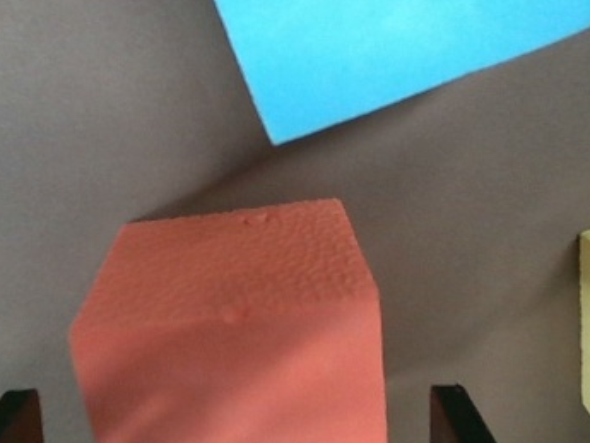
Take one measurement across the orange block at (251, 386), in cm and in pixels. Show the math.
Actual size ≈ 5.5 cm
Endpoints: (86, 400), (382, 375)
Apparent size = √((382 − 86)² + (400 − 375)²) = 297 px
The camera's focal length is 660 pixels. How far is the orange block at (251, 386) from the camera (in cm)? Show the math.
Depth = focal length × actual size / apparent size = 660 × 5.5 / 297 = 12.2 cm
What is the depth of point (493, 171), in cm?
17.9
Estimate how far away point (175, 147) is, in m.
0.173
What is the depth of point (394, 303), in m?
0.188
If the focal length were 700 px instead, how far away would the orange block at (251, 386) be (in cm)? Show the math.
Depth = focal length × actual size / apparent size = 700 × 5.5 / 297 = 13.0 cm
